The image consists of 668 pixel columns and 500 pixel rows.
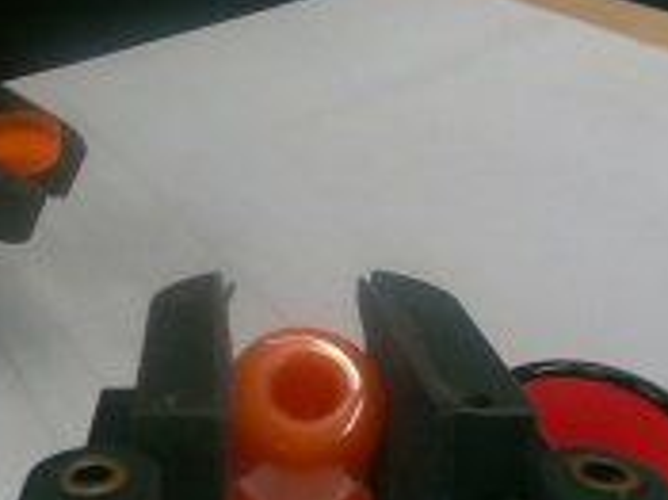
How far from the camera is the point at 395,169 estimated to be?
38.4cm

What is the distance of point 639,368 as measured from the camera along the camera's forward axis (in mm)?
274

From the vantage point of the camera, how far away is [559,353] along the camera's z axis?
280mm

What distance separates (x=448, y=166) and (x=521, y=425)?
0.32 metres

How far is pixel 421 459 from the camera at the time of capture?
0.07 m

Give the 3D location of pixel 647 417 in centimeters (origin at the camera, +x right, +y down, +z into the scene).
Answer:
(8.5, 4.7, 23.9)

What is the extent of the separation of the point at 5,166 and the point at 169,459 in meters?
0.19

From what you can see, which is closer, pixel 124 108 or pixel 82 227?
pixel 82 227

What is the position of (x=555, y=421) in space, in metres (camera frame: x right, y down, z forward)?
(0.060, 0.048, 0.237)

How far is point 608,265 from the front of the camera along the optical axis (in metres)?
0.32

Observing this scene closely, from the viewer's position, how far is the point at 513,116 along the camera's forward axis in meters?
0.43

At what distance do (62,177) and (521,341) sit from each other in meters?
0.16

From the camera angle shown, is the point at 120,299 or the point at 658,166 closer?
the point at 120,299

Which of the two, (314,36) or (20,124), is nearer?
(20,124)

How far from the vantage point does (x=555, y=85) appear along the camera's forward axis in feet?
1.49

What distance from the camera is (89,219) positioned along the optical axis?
13.95 inches

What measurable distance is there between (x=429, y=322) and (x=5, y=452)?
0.20m

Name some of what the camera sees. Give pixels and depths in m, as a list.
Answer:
- orange stamp (303, 448): 0.080 m
- white table cover (563, 185): 0.370 m
- orange cap (17, 139): 0.248 m
